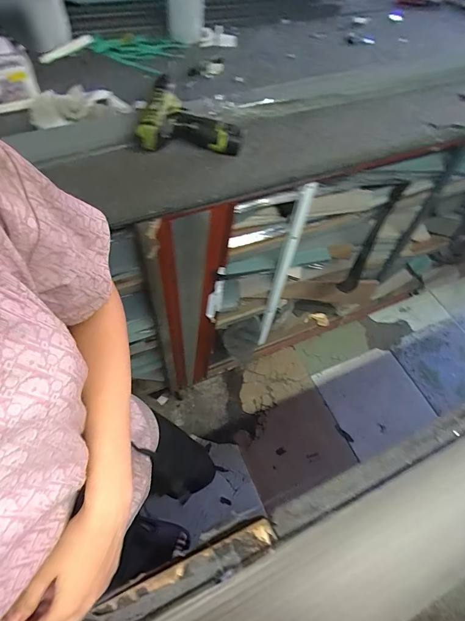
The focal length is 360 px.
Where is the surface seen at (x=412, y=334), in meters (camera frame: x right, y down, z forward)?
(0.858, 0.112, 1.737)

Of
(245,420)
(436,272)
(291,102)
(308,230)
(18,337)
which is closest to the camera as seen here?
(18,337)

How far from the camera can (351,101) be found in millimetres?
797

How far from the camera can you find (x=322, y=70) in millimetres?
840

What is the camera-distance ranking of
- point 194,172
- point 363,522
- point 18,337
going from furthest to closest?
point 194,172
point 363,522
point 18,337

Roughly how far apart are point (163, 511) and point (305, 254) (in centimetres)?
99.8

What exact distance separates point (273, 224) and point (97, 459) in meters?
0.654

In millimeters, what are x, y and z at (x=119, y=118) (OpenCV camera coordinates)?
(-209, -355, 673)

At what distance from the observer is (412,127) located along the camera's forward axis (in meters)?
0.748

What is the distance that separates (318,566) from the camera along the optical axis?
415 mm

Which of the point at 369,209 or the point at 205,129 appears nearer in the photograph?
the point at 205,129

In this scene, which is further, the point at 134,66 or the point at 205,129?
the point at 134,66

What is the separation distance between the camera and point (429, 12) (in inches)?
43.85

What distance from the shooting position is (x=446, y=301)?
6.060ft

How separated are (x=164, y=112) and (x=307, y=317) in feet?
3.470

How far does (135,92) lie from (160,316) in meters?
0.509

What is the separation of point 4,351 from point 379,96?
2.937 feet

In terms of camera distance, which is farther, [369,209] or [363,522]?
[369,209]

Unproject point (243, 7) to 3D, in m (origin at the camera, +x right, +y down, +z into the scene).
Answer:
(0.031, -0.837, 1.008)

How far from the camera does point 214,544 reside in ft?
1.450

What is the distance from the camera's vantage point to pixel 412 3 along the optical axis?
3.766 ft

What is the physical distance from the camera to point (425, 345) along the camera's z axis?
1735mm

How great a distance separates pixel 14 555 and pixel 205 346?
0.857 meters
